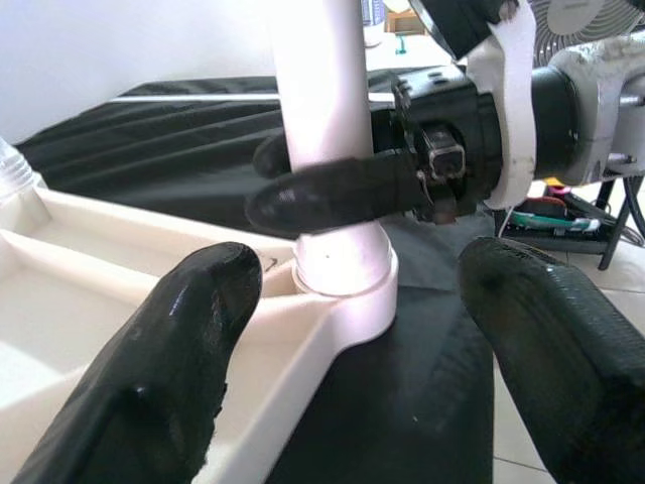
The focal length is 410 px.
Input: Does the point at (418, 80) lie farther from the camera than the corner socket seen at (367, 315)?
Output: no
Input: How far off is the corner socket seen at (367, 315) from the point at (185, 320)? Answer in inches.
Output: A string stretched from the point at (185, 320) to the corner socket seen at (367, 315) would measure 6.9 in.
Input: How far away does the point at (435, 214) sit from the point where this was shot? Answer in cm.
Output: Looking through the camera, the point at (435, 214) is about 16.4 cm away.
